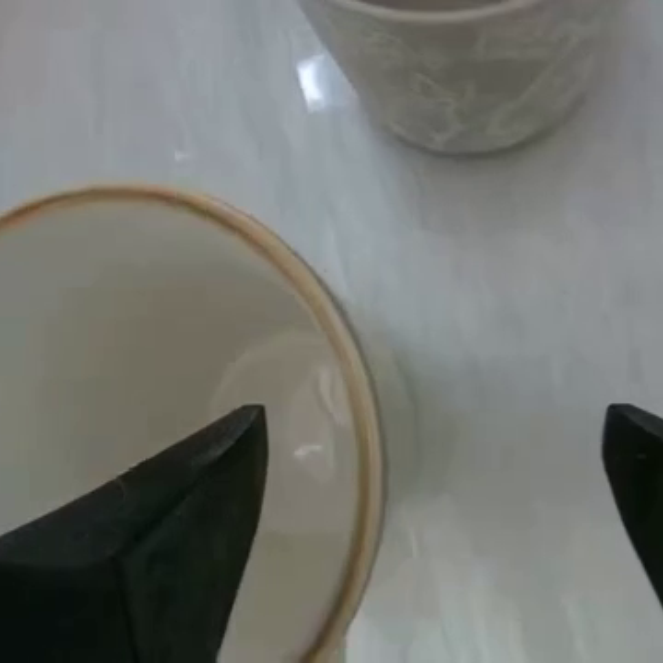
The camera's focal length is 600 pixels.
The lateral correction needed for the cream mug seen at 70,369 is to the left.
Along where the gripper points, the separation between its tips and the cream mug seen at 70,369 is 3.4 centimeters.
